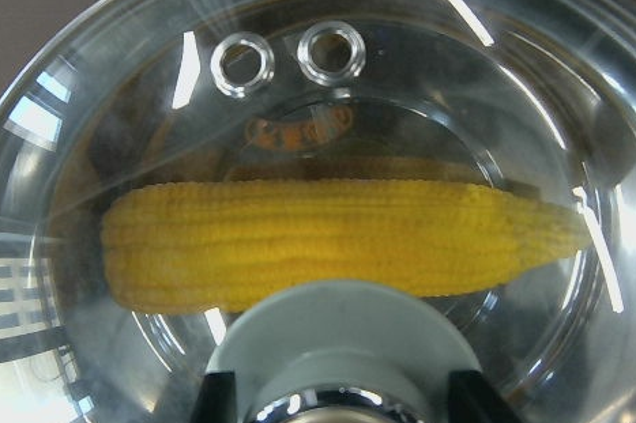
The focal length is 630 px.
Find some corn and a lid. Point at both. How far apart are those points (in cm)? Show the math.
Corn: at (191, 246), depth ≈ 22.5 cm
Lid: at (233, 86), depth ≈ 21.2 cm
Offset in the image plane ≈ 5.8 cm
Depth offset = 22.5 − 21.2 = 1.3 cm
Total distance = √(offset in the image plane² + depth offset²) = √(5.8² + 1.3²) = 5.9 cm
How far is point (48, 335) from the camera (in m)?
0.215
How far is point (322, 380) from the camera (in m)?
0.128
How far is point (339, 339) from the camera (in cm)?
14.1
